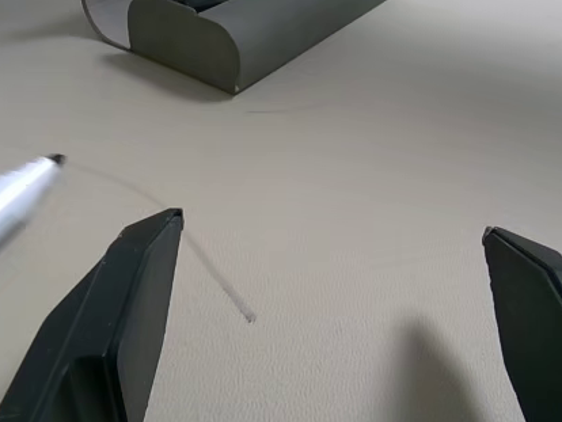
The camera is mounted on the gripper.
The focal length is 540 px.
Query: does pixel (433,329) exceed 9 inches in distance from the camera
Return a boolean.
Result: false
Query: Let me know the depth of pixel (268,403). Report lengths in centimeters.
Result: 12.0 centimeters
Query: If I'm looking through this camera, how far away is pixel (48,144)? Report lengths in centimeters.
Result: 18.3 centimeters
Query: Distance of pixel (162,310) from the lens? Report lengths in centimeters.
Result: 11.2 centimeters
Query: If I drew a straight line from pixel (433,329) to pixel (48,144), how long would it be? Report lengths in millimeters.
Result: 137 millimeters
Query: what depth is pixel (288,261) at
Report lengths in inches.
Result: 6.0 inches
